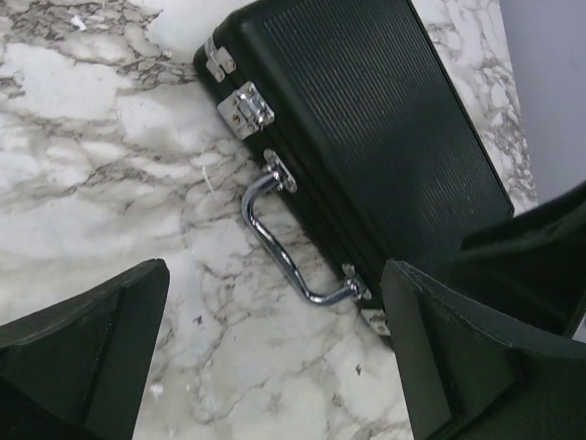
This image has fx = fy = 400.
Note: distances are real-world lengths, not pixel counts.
[INFO] the point at column 526, row 298 / the point at column 562, row 169 distance: 20.5 inches
[INFO] farther item, the point at column 129, row 416 vs the point at column 524, row 264: the point at column 524, row 264
[INFO] distance from camera to the point at column 489, row 70: 23.2 inches
[INFO] the point at column 480, row 117–the point at column 489, row 70 distance: 3.9 inches
[INFO] estimated depth of the point at column 480, row 117: 21.5 inches
[INFO] farther one between the point at column 562, row 169 and the point at column 526, row 298: the point at column 562, row 169
[INFO] the point at column 455, row 212 camera depth: 13.6 inches
[INFO] the point at column 129, row 416 distance from the point at column 524, row 264: 7.6 inches
